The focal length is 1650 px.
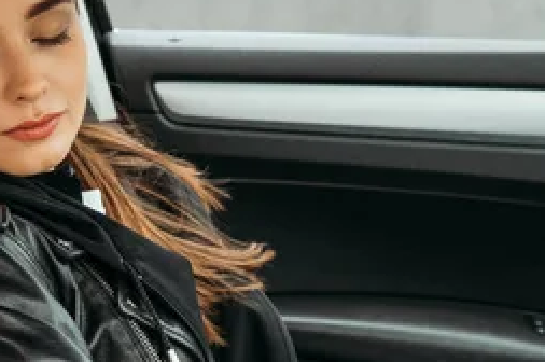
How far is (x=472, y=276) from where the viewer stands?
2481mm

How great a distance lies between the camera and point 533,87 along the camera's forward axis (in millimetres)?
2468

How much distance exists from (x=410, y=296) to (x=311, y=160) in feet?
0.83

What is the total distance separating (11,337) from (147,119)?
119 cm

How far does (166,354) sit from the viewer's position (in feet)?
5.04

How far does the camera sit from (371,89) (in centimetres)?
251

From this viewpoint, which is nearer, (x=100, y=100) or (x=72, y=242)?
(x=72, y=242)

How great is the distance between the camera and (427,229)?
250 cm

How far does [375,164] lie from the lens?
8.12 ft

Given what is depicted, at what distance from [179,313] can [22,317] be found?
0.22 m

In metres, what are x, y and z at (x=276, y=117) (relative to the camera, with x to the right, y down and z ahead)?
(0.01, -0.10, 2.51)

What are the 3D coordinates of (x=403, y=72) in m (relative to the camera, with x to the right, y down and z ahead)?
(0.20, -0.16, 2.50)

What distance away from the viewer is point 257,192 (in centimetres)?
254

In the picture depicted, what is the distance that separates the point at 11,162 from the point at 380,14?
464cm

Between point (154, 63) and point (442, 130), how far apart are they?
46 centimetres

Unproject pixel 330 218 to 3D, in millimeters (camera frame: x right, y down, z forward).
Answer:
(88, 57, 2511)

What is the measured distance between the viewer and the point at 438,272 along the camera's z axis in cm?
249

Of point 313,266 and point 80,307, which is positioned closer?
point 80,307

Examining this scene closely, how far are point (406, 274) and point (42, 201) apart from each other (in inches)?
43.0

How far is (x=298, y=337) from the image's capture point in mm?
2326

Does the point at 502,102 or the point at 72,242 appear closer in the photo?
the point at 72,242
